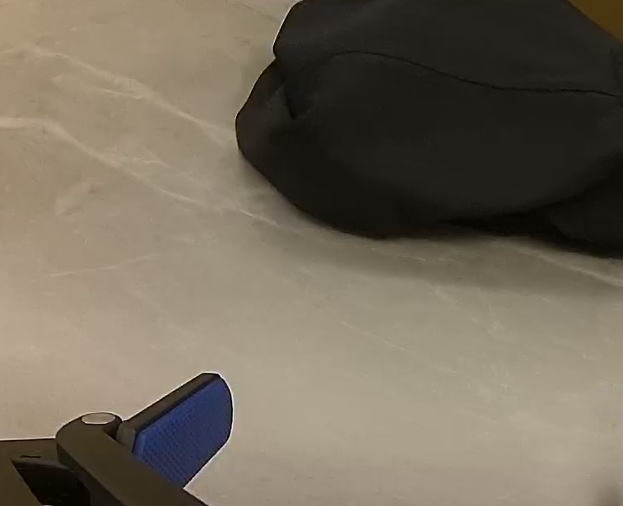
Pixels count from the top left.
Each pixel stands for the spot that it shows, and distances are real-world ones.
pixel (64, 392) distance from pixel (398, 441):
0.152 m
viewer distance to pixel (542, 63):
0.361 m
distance from camera to pixel (341, 412):
0.267 m
